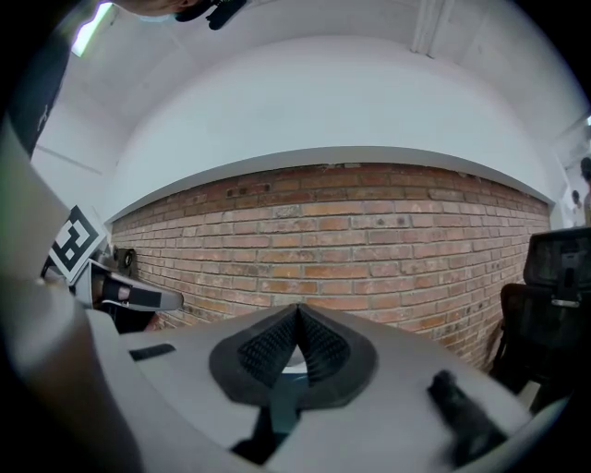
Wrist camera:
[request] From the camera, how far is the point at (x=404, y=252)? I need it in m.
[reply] around 0.446 m
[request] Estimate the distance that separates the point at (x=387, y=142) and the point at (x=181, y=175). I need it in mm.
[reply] around 867 mm
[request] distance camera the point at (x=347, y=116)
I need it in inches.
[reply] around 16.0 in
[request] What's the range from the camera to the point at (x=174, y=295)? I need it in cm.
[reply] around 14.0 cm
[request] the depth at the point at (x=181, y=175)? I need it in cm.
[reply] around 52.0 cm
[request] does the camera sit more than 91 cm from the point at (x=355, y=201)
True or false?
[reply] false
